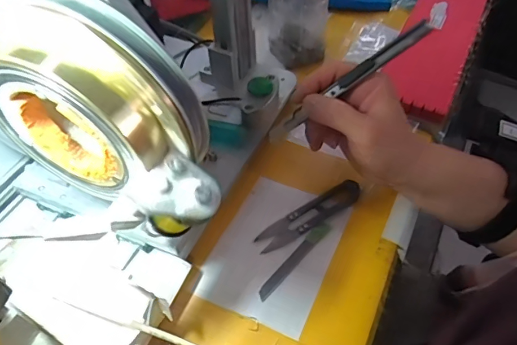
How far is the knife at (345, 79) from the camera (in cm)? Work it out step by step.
Edges: (270, 139), (430, 22)
Real size parallel to the image plane: about 14.6 cm
Size in the image = sqrt((430 - 270)^2 + (139 - 22)^2) = 198 px
Focal length: about 440 px
Distance from the camera = focal length * real size / size in the image = 440 * 14.6 / 198 = 32.4 cm
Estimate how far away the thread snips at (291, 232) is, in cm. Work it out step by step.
Edges: (256, 242), (357, 182)
Real size parallel to the image plane: about 9.8 cm
Size in the image = sqrt((357 - 256)^2 + (242 - 182)^2) = 117 px
Distance from the camera = focal length * real size / size in the image = 440 * 9.8 / 117 = 36.9 cm
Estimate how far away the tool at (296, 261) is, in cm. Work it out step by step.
Edges: (327, 223), (259, 297)
Real size parallel to the image plane: about 7.8 cm
Size in the image = sqrt((327 - 259)^2 + (297 - 223)^2) = 100 px
Distance from the camera = focal length * real size / size in the image = 440 * 7.8 / 100 = 34.3 cm
